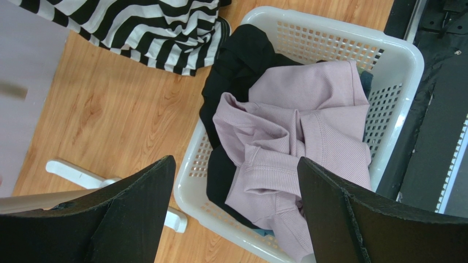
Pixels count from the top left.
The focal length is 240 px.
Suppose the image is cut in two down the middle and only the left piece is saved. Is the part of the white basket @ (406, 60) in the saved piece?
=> no
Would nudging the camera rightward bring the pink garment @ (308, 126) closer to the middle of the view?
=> yes
